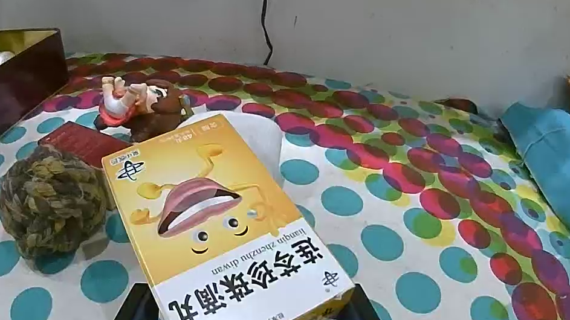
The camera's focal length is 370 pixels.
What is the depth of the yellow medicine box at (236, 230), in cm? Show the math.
Physical size ~ 4.9 cm
Edge pixels: (146, 278), (292, 202)
Apparent size = sqrt((292 - 146)**2 + (278 - 202)**2) = 165 px
Depth = focal length * physical size / apparent size = 370 * 4.9 / 165 = 11.0 cm
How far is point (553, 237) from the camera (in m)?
0.19
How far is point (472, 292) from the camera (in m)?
0.16
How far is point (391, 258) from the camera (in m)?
0.18
